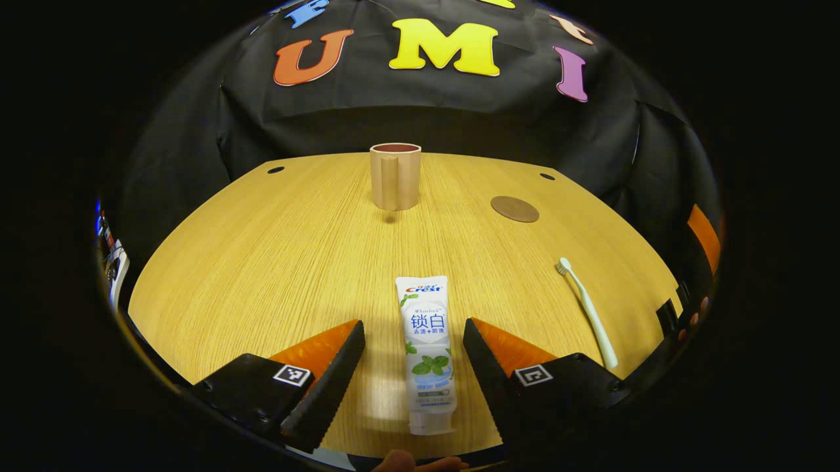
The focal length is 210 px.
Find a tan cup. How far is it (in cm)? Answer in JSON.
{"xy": [396, 176], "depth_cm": 25.5}
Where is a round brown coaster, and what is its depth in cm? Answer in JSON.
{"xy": [515, 208], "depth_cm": 33.9}
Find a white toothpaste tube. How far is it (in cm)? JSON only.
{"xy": [427, 348], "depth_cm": 13.9}
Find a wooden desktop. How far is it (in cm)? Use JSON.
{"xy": [275, 261], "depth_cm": 21.0}
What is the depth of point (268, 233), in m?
0.250
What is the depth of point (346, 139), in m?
0.592
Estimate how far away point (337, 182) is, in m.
0.396
